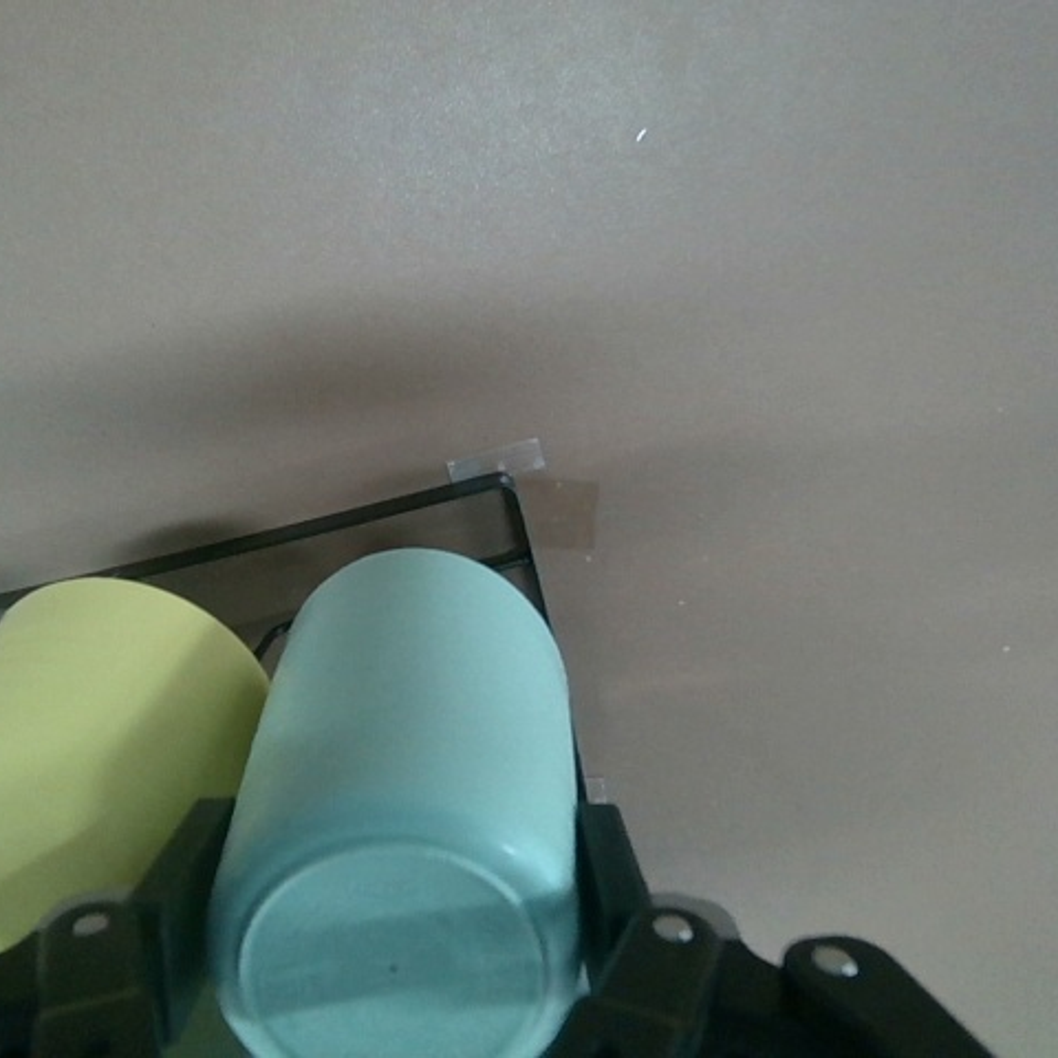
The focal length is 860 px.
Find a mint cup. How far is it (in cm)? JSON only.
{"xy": [402, 818], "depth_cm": 12.3}
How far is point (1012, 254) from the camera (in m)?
0.258
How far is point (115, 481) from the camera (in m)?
0.270
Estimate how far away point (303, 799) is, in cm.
13.0
